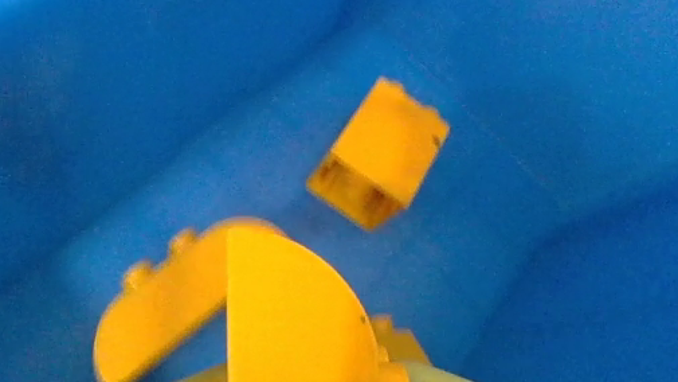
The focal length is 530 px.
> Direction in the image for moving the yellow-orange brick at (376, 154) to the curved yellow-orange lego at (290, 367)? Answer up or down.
down
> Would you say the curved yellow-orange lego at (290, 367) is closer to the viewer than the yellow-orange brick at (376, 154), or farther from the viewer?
closer
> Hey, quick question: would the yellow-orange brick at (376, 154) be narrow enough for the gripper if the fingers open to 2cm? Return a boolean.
False
